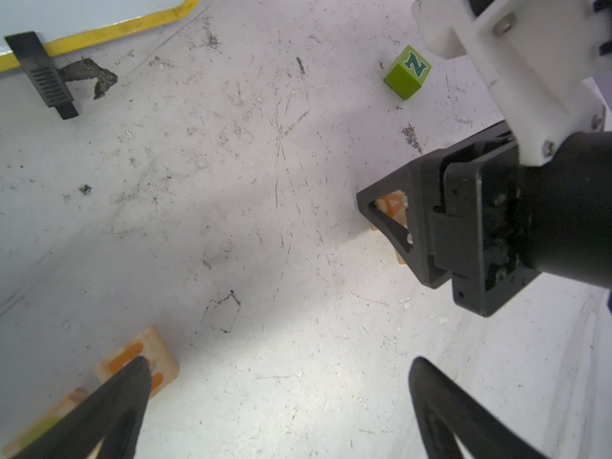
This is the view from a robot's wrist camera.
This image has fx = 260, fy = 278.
Q1. How far laterally do the gripper fingers have to travel to be aligned with the green cube? Tell me briefly.
A1. 109 mm to the right, more or less.

Q2. Are my finger tips less than 100 mm off from the block seen at 147,346?
A2. yes

Q3. Work out whether, in its camera frame, the gripper shifts up or down to point straight at the green cube. Tell me briefly.
A3. Up, in its own frame.

Q4. Distance from the jaw tips to the green cube along the approach axis? Tell me briefly.
A4. Looks like 199 mm.

